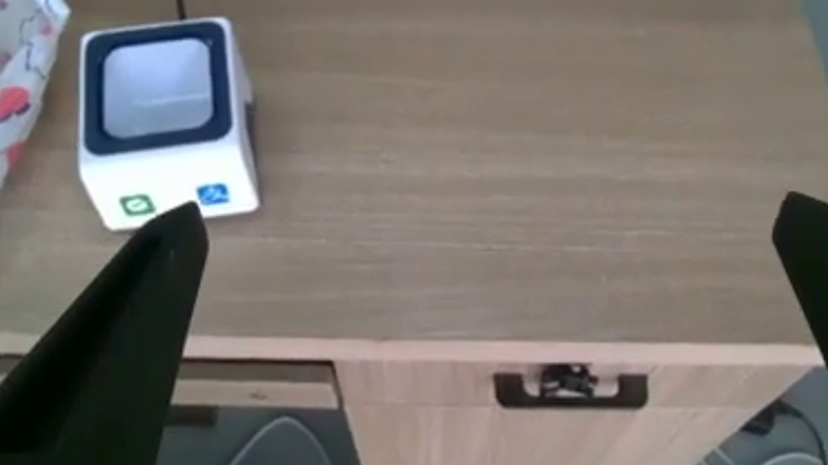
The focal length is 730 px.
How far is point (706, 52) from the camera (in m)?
0.55
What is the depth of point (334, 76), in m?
0.53
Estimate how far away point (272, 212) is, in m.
0.46
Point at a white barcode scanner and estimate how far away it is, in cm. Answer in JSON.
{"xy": [168, 94], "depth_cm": 43.1}
